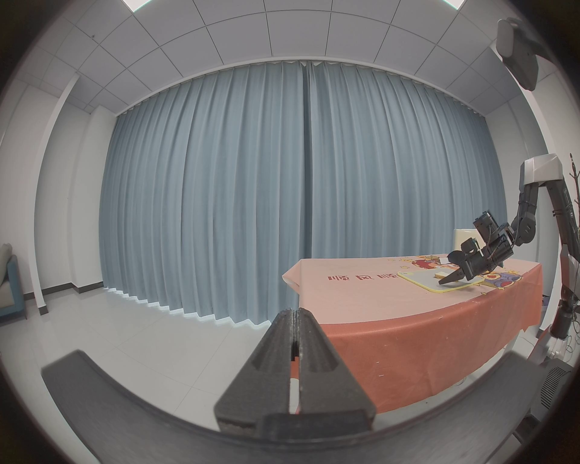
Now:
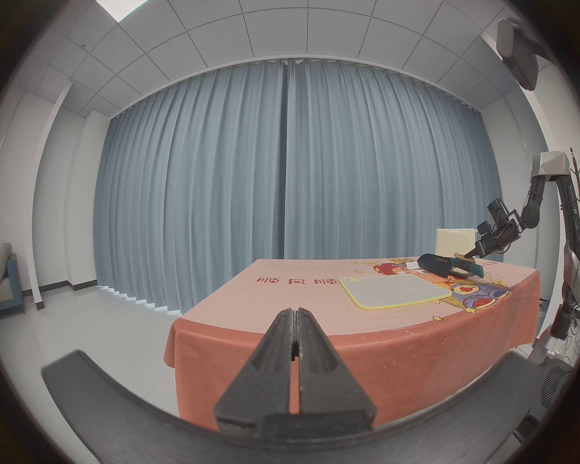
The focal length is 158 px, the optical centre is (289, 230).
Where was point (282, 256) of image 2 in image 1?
[310, 256]
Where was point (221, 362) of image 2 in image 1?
[363, 354]
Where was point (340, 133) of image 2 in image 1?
[361, 137]
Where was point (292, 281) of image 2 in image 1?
[360, 278]
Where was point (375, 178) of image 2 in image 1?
[394, 181]
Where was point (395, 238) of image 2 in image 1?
[412, 238]
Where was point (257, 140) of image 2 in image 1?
[281, 140]
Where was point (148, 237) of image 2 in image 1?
[162, 238]
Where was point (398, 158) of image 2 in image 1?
[414, 162]
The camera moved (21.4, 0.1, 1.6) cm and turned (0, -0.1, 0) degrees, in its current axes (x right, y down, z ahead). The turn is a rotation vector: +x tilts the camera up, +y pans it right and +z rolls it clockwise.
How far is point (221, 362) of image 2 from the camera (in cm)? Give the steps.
Match in image 1: (363, 354)
Lens distortion: too large to triangulate
Estimated depth ≈ 17.6 cm
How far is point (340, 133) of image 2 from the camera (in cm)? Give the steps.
Match in image 1: (361, 137)
Lens distortion: too large to triangulate
Estimated depth ≈ 123.8 cm
